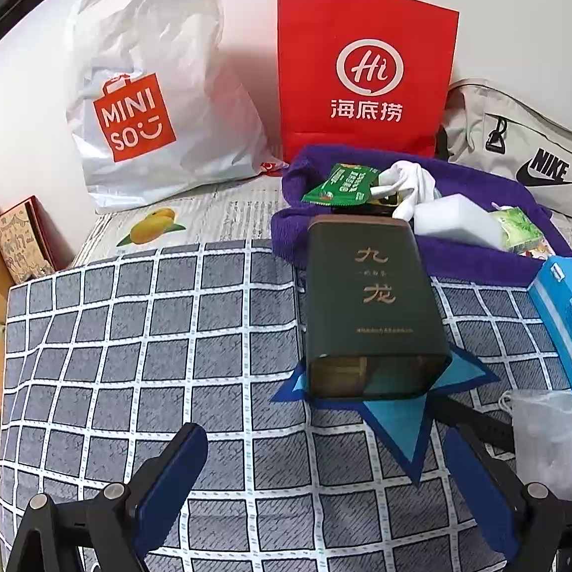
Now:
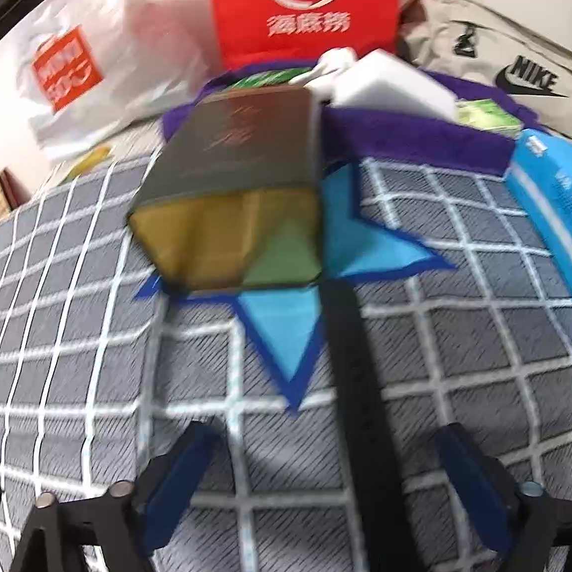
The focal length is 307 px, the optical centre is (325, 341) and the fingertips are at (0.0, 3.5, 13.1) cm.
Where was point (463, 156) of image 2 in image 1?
[502, 276]
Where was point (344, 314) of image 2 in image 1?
[436, 419]
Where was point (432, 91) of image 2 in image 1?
[489, 225]
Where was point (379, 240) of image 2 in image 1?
[454, 362]
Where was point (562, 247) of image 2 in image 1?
[567, 352]
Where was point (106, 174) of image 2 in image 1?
[197, 256]
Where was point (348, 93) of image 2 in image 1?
[430, 229]
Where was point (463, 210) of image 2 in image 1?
[502, 327]
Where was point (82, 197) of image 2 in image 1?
[173, 275]
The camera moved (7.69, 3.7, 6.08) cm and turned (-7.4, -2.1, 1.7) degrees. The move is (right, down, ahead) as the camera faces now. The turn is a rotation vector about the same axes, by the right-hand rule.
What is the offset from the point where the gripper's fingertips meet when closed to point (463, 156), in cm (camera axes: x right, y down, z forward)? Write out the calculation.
Same point in image 1: (502, 276)
Lens distortion: too large to triangulate
Depth by eye: about 18.3 cm
Right of the camera: about 10.3 cm
Down from the camera: about -13.9 cm
From the fingertips = (right, down, depth) - fingertips = (10.3, -13.9, 18.3) - (0.0, 3.5, 13.1) = (10.3, -17.4, 5.2) cm
Between the fingers? no
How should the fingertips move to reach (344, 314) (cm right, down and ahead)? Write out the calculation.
Same point in image 1: (436, 419)
Lens distortion: too large to triangulate
Depth by eye: about 13.6 cm
Right of the camera = (x - centre x) * depth / focal length = (344 - 325) * 13.6 / 307 = 0.8 cm
Down from the camera = (y - centre y) * depth / focal length = (314 - 341) * 13.6 / 307 = -1.2 cm
From the fingertips = (right, down, depth) - fingertips = (0.8, -1.2, 13.6) - (0.0, 3.5, 13.1) = (0.8, -4.7, 0.5) cm
Between the fingers? no
